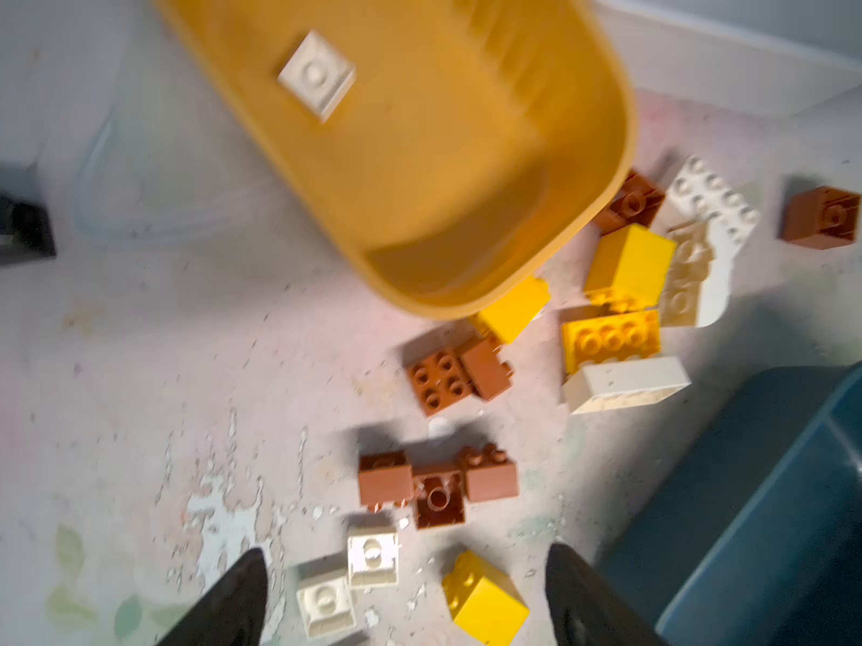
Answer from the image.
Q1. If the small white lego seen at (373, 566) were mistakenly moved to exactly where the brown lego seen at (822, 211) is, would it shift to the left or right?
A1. Right.

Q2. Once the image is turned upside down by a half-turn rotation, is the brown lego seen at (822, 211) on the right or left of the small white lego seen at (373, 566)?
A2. Left.

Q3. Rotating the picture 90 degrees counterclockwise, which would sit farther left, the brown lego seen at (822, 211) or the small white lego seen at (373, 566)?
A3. The brown lego.

